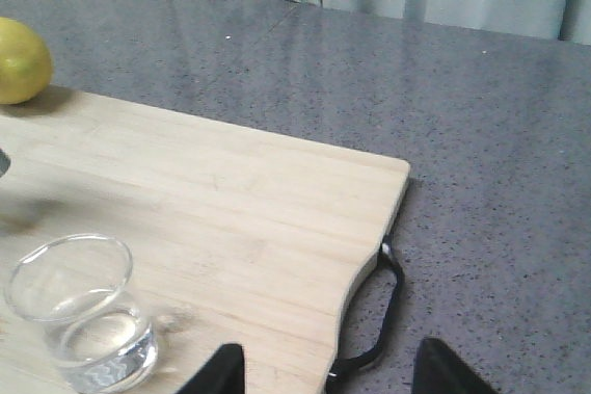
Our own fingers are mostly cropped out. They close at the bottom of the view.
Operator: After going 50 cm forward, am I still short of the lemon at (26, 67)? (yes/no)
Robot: No.
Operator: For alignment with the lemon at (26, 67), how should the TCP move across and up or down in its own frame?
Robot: Move the gripper 230 mm to the left and 56 mm up.
